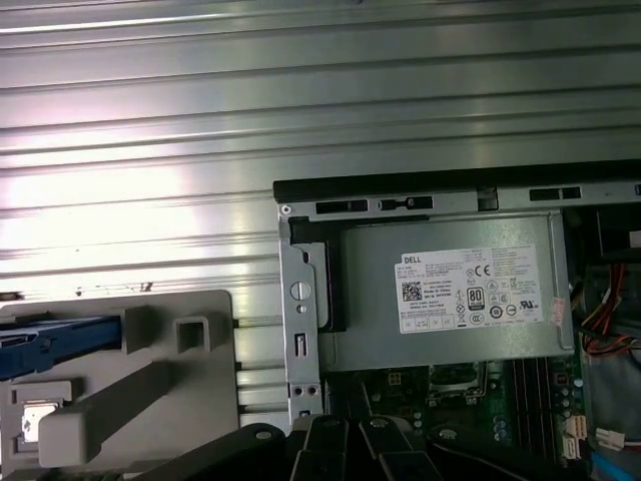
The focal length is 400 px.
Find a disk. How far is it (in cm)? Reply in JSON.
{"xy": [55, 340], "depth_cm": 24.9}
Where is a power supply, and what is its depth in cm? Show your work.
Position in the image: (451, 291)
Endpoints: (345, 295), (567, 278)
Span in the image = √((567 − 345)² + (295 − 278)²) = 223 px
Real span ≈ 12.1 cm
Depth = focal length × real span ÷ span in the image = 400 × 12.1 ÷ 223 = 21.7 cm
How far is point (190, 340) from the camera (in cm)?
34.2
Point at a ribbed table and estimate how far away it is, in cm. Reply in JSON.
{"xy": [321, 100], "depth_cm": 38.1}
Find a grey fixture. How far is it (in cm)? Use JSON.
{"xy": [151, 402], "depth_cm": 33.1}
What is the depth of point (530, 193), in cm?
20.6
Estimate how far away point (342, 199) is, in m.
0.20
